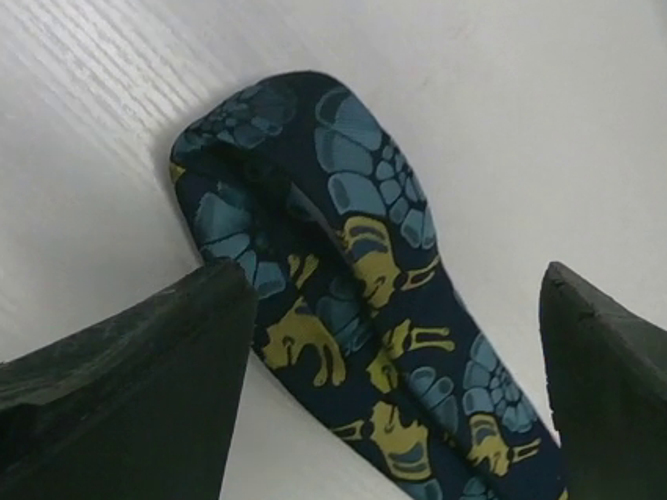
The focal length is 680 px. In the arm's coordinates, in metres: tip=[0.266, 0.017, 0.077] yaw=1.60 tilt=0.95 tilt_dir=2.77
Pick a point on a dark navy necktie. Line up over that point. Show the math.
Dark navy necktie: pixel (295, 184)
Spot straight below the gripper: (315, 250)
Offset right in the image ≈ -0.007 m
Offset up in the image ≈ 0.019 m
Image right, in the arm's axes = (cos(yaw), sin(yaw)) = (cos(1.60), sin(1.60)) = (-0.029, 1.000)
Image up, in the arm's axes = (-sin(yaw), cos(yaw)) = (-1.000, -0.029)
Move = offset right × image right + offset up × image up = -0.007 × (-0.029, 1.000) + 0.019 × (-1.000, -0.029) = (-0.019, -0.008) m
Target = tip + move = (0.266, 0.017) + (-0.019, -0.008) = (0.247, 0.009) m
Length of the move = √((-0.019)² + (-0.008)²) = 0.021 m
Already lined up (within 0.02 m)? 0.021 ≥ 0.02, so no
